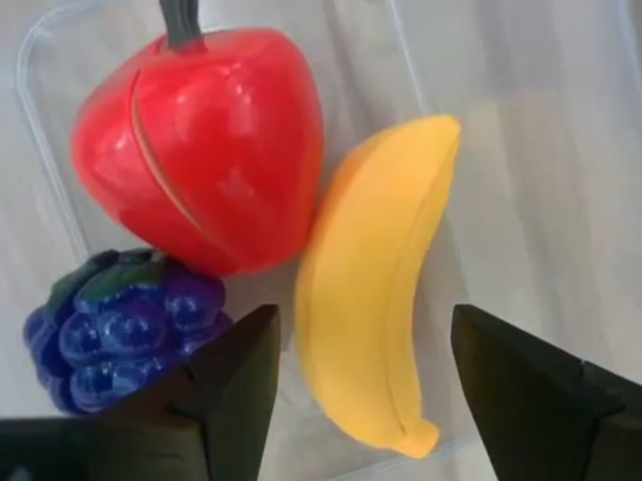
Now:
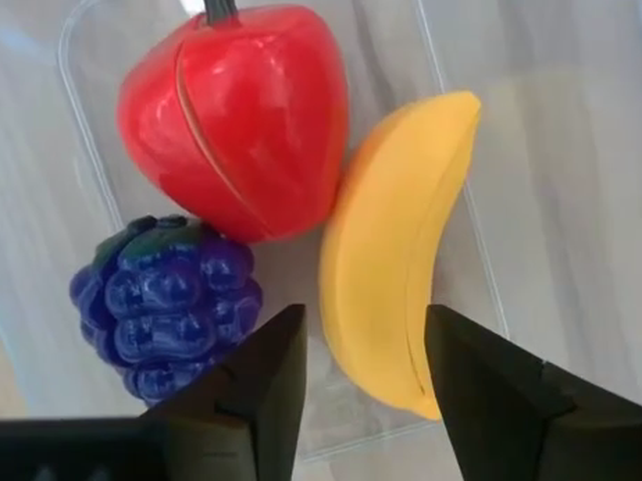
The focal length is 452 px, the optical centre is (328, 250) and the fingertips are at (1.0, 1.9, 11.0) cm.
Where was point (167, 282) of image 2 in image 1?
[128, 325]
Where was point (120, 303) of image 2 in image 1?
[76, 349]
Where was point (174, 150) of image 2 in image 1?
[134, 184]
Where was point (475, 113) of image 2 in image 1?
[455, 137]
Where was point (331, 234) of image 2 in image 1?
[306, 264]
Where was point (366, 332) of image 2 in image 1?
[344, 366]
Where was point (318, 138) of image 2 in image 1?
[290, 167]
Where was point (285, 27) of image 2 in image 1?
[252, 52]
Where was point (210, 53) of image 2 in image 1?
[171, 81]
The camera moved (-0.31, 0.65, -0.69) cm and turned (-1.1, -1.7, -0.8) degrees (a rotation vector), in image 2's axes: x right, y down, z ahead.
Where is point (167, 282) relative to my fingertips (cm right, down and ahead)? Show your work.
In image 1: (128, 325)
Lens distortion: small
Without the rotation = (128, 325) rotated by (1.1, 1.7, 0.8) degrees = (143, 313)
Disparity in y = 313 - 282 = 31 px
Pixels from centre = 313 - 250 = 63 px
Depth = (focal length * move down - pixels from centre * move ahead) / disparity = (452 * 0.65 - 63 * (-0.69)) / 31 = (293.8 - (-43.47)) / 31 = 337.27 / 31 = 10.9 cm
Right of the camera = (x - centre x) * depth / focal length = (167 - 328) * 10.9 / 452 = -3.9 cm
Down from the camera = (y - centre y) * depth / focal length = (282 - 250) * 10.9 / 452 = 0.8 cm
From the fingertips = (right, down, depth) - fingertips = (-3.9, 0.8, 10.9) - (1.0, 1.9, 11.0) = (-4.9, -1.1, -0.1) cm
Would the fingertips close on that exact spot? maybe
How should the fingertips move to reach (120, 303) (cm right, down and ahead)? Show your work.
In image 1: (76, 349)
Lens distortion: small
Without the rotation = (76, 349) rotated by (1.1, 1.7, 0.8) degrees = (93, 335)
Disparity in y = 335 - 303 = 32 px
Pixels from centre = 335 - 250 = 85 px
Depth = (focal length * move down - pixels from centre * move ahead) / disparity = (452 * 0.65 - 85 * (-0.69)) / 32 = (293.8 - (-58.65)) / 32 = 352.45 / 32 = 11.0 cm
Right of the camera = (x - centre x) * depth / focal length = (120 - 328) * 11.0 / 452 = -5.1 cm
Down from the camera = (y - centre y) * depth / focal length = (303 - 250) * 11.0 / 452 = 1.3 cm
From the fingertips = (right, down, depth) - fingertips = (-5.1, 1.3, 11.0) - (1.0, 1.9, 11.0) = (-6.1, -0.6, 0.0) cm
Would the fingertips close on that exact spot? no
